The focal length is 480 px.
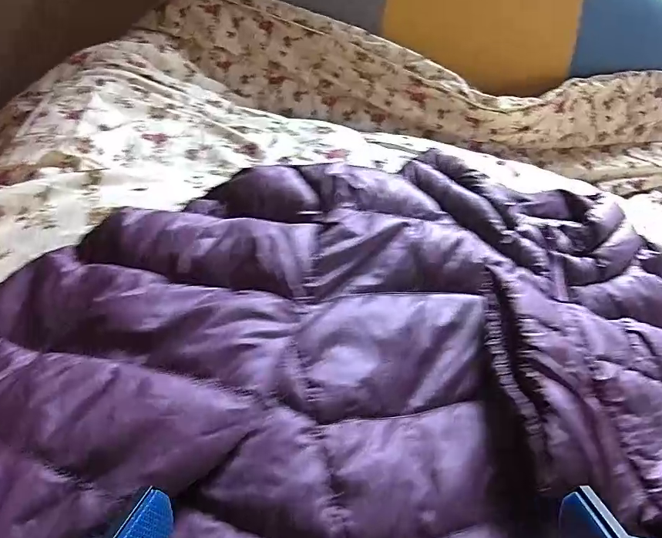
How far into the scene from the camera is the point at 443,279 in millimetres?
244

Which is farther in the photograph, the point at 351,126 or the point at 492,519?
the point at 351,126

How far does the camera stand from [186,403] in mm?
155

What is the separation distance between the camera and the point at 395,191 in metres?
0.276

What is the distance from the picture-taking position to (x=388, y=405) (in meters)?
0.182

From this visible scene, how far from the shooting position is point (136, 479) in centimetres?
13.2

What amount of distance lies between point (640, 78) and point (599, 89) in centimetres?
13.0

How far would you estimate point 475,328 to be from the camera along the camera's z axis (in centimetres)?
22.5

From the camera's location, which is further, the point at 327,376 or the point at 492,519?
the point at 327,376

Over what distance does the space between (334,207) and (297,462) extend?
0.139 m

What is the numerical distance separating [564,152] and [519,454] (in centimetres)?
85.9

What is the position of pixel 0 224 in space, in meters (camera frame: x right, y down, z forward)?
(-0.216, -0.040, 0.256)

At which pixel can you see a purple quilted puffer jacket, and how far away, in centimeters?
(366, 344), 20.0 centimeters

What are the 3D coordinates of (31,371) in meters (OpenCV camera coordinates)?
(-0.115, 0.033, 0.152)

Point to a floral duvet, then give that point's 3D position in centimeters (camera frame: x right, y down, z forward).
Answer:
(72, 137), at (-25.9, -14.3, 41.9)

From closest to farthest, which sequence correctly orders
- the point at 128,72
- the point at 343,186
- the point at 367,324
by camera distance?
1. the point at 367,324
2. the point at 343,186
3. the point at 128,72

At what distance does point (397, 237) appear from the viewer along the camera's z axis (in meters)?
0.249

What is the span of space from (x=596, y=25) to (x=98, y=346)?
1.034m

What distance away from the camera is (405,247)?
24.6 centimetres
